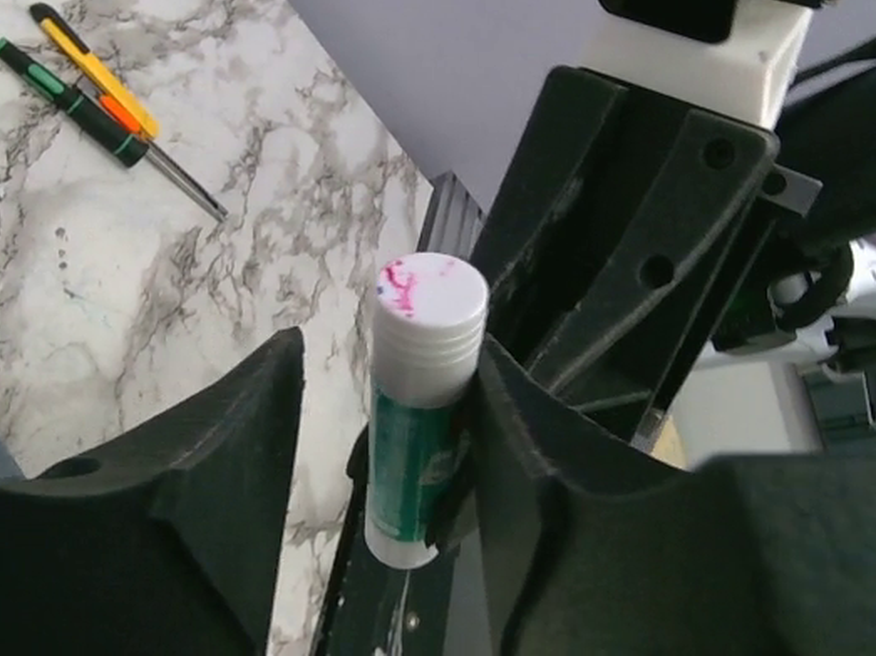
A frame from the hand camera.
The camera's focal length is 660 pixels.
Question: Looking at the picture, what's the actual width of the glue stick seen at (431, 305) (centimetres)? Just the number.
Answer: 1.7

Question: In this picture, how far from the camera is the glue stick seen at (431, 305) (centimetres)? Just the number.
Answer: 11.3

